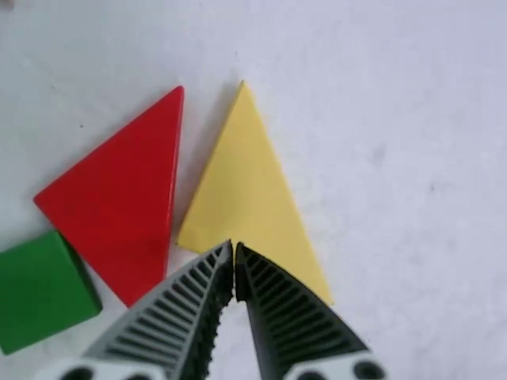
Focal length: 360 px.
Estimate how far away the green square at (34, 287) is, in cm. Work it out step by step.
True span ≈ 3.2 cm
Edge pixels: (16, 246), (54, 333)
Span in the image = √((54 - 16)² + (333 - 246)²) = 95 px
Depth = focal length · true span / span in the image = 360 · 3.2 / 95 = 12.1 cm
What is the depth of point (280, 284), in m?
0.102
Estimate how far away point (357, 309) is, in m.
0.146
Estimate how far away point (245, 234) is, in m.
0.131
